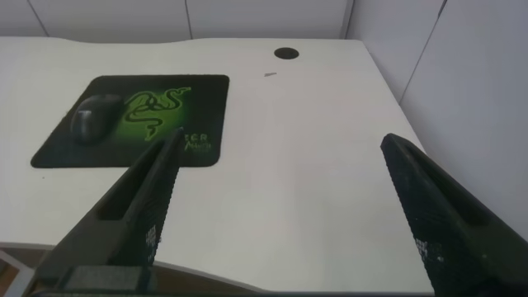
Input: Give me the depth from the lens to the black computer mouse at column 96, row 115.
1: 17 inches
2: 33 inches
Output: 1
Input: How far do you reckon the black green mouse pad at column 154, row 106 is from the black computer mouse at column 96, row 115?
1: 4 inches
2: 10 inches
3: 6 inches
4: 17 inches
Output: 1
